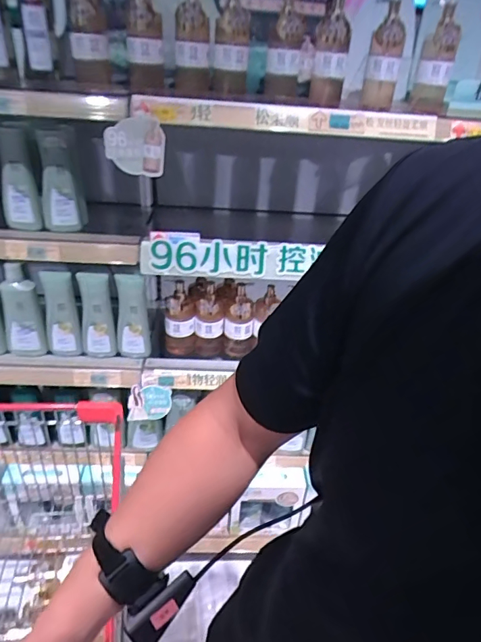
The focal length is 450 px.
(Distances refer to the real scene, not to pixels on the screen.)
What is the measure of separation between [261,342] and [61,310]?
775 mm

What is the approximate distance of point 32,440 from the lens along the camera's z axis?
4.061ft

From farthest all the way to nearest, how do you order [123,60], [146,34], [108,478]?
[108,478], [123,60], [146,34]

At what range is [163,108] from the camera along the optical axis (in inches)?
33.99

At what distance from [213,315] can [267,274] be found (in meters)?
0.176

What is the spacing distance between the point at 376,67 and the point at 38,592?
47.36 inches

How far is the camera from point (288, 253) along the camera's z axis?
1035mm

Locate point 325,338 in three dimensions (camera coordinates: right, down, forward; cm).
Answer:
(5.7, 1.2, 30.1)

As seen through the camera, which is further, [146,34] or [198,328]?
[198,328]

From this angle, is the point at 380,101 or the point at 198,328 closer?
the point at 380,101

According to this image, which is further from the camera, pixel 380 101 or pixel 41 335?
pixel 41 335

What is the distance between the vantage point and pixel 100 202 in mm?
1212

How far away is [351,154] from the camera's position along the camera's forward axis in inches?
48.65

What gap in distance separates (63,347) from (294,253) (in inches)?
23.92

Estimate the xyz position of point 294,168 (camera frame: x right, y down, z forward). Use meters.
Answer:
(0.148, -0.419, 1.239)

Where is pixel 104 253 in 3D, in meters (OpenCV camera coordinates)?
(-0.309, -0.154, 1.023)

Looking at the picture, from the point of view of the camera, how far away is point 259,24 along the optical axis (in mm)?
966

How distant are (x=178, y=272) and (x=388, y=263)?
79.8 cm

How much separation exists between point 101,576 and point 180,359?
76.0 centimetres

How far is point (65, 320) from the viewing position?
1.066 m

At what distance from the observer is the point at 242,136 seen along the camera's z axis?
1151mm

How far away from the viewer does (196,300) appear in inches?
42.90

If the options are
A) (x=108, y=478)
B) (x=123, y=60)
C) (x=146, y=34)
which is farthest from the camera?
(x=108, y=478)
